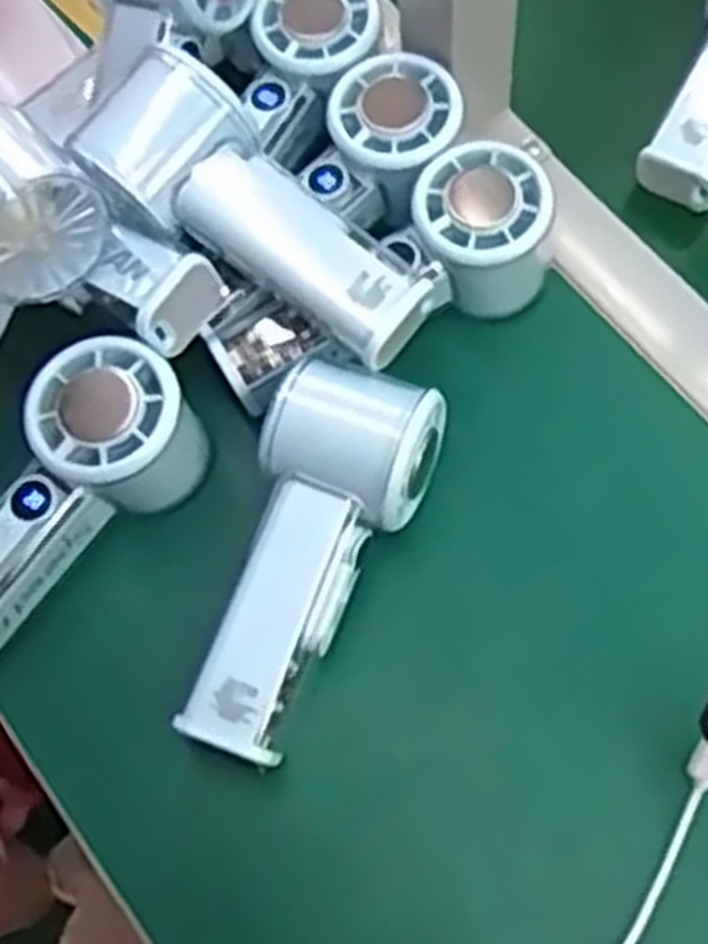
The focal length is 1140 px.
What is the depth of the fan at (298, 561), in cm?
43.4
